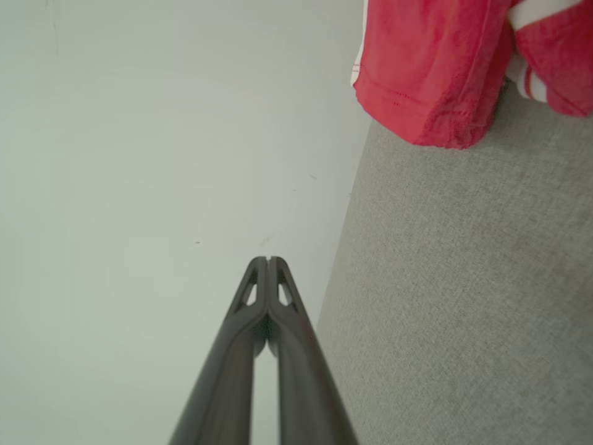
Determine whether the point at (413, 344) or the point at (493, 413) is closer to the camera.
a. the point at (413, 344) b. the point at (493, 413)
b
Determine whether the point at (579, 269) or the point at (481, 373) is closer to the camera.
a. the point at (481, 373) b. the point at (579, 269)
b
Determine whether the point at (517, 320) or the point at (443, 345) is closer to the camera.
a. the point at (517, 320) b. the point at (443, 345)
a
